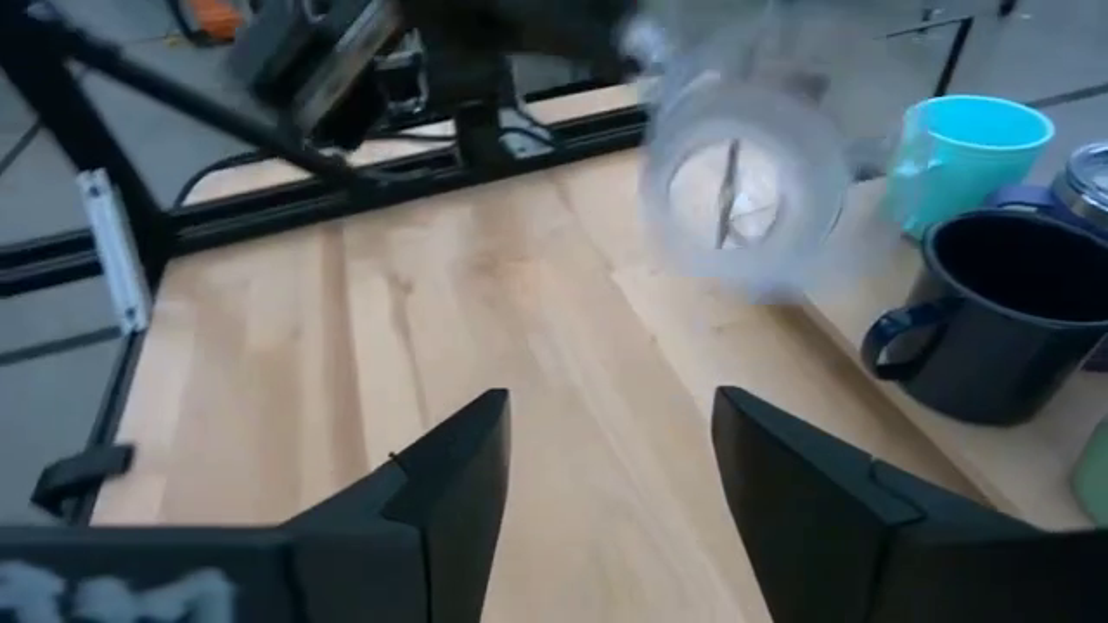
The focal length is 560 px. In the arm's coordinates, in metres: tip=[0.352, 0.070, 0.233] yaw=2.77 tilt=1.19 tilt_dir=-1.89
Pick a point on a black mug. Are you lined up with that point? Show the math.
Black mug: pixel (998, 327)
Going straight down, the gripper lands: below the image
Error right in the image ≈ 0.199 m
Error up in the image ≈ 0.133 m
Image right, in the arm's axes = (cos(yaw), sin(yaw)) = (cos(2.77), sin(2.77)) = (-0.932, 0.363)
Image up, in the arm's axes = (-sin(yaw), cos(yaw)) = (-0.363, -0.932)
Move = error right × image right + error up × image up = 0.199 × (-0.932, 0.363) + 0.133 × (-0.363, -0.932) = (-0.234, -0.052) m
Target = tip + move = (0.352, 0.070) + (-0.234, -0.052) = (0.118, 0.018) m
Distance to move = √((-0.234)² + (-0.052)²) = 0.240 m
Lined up (within 0.02 m)? 0.240 ≥ 0.02, so no
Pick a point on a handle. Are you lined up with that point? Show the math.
Handle: pixel (928, 314)
Going straight down, the gripper lands: below the image
Error right in the image ≈ 0.176 m
Error up in the image ≈ 0.152 m
Image right, in the arm's axes = (cos(yaw), sin(yaw)) = (cos(2.77), sin(2.77)) = (-0.932, 0.363)
Image up, in the arm's axes = (-sin(yaw), cos(yaw)) = (-0.363, -0.932)
Move = error right × image right + error up × image up = 0.176 × (-0.932, 0.363) + 0.152 × (-0.363, -0.932) = (-0.219, -0.078) m
Target = tip + move = (0.352, 0.070) + (-0.219, -0.078) = (0.133, -0.008) m
Distance to move = √((-0.219)² + (-0.078)²) = 0.232 m
Lined up (within 0.02 m)? 0.232 ≥ 0.02, so no
